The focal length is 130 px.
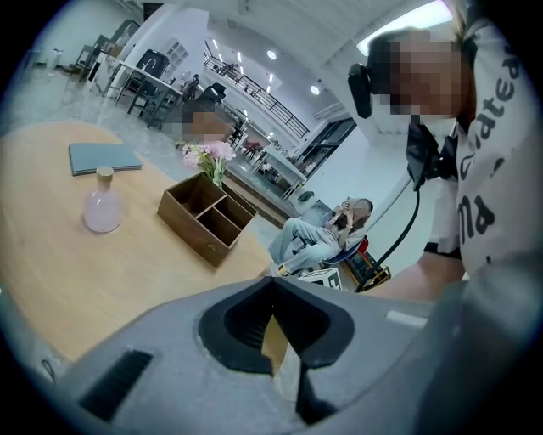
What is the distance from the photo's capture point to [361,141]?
258.4 centimetres

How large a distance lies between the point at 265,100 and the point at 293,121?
5.838 feet

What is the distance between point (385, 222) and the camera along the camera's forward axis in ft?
5.085

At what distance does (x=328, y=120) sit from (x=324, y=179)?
4.664m

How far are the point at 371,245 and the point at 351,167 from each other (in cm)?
176.1

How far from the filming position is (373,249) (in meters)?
1.513

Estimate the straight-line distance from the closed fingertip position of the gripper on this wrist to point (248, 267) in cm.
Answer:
26.1

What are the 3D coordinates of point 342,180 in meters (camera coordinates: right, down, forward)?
(1.548, -0.708, 2.526)

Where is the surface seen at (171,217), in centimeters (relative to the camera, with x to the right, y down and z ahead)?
(-22.2, 0.9, 24.4)

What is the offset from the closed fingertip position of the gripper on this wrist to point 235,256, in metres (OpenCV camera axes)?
(-0.108, 0.068, 0.232)

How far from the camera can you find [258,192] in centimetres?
217.8

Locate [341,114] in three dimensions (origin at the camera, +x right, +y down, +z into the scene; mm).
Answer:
(3243, -4554, 4577)

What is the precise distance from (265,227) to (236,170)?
1.237 meters

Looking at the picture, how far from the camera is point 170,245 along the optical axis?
0.224 m

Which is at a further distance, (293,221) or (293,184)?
(293,184)

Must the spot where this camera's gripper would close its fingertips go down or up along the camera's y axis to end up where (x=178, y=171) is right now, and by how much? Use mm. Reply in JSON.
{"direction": "up", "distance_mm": 551}

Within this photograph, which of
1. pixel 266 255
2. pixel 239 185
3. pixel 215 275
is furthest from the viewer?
pixel 239 185

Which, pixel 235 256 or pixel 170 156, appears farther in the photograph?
pixel 170 156

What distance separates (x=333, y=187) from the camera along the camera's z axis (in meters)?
2.667

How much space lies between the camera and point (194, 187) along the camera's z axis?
328mm

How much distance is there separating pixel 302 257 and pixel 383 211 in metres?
1.752

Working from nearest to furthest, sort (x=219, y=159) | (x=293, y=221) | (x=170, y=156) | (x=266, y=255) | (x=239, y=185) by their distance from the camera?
(x=219, y=159) → (x=266, y=255) → (x=293, y=221) → (x=170, y=156) → (x=239, y=185)

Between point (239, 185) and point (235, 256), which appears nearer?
point (235, 256)

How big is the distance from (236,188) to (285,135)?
5487 millimetres

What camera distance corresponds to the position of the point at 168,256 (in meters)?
0.206

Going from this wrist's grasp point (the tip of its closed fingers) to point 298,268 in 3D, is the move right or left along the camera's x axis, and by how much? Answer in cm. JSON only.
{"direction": "right", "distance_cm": 19.1}

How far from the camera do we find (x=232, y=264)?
312 mm
